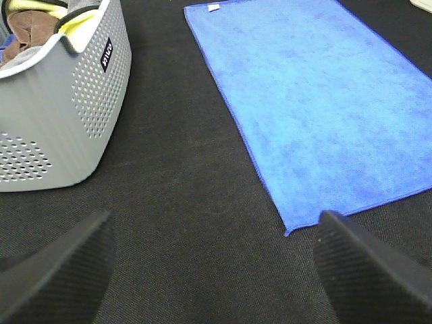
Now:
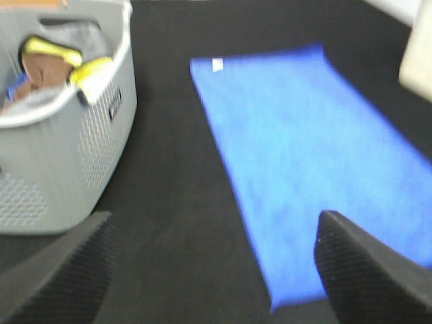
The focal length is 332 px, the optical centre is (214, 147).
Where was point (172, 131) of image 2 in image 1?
[171, 80]
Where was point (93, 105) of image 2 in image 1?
[81, 52]
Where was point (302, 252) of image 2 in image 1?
[313, 185]
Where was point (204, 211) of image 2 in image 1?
[211, 155]
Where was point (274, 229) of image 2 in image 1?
[283, 165]
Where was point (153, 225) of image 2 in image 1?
[161, 172]
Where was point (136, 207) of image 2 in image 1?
[142, 157]
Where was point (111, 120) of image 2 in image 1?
[104, 69]
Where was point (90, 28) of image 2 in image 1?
out of view
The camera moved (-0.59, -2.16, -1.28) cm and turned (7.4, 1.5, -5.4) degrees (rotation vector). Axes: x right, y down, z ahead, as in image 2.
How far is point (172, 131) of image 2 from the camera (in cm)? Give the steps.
Match in image 1: (171, 80)
Lens distortion: small
With the camera's turn undone = (171, 80) rotated by (-7.4, -1.5, 5.4) degrees = (167, 119)
Parallax in y = 119 - 131 = -12 px
Pixels from centre = 119 - 147 = -28 px
Depth = (focal length · move down - pixels from centre · move ahead) / parallax = (332 · (-2.16) - (-28) · (-1.28)) / (-12) = (-717.12 - 35.84) / (-12) = -752.96 / (-12) = 62.7 cm
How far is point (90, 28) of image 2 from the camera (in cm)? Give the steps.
Match in image 1: out of view, so can't triangulate
Estimated depth ≈ 58.3 cm
